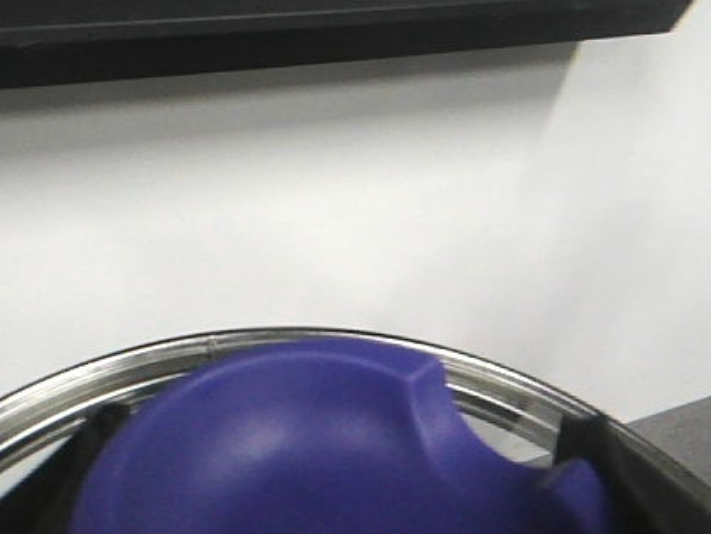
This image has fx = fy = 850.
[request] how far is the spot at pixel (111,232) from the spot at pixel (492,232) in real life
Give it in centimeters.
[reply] It comes to 22.9 cm.
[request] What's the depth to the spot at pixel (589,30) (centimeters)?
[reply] Looks like 41.9 cm.
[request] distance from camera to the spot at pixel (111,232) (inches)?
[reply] 16.3 in, roughly.
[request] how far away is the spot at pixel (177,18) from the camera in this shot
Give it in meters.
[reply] It's 0.326 m away.
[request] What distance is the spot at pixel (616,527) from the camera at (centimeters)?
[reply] It's 9.3 cm away.
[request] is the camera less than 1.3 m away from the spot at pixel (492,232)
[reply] yes
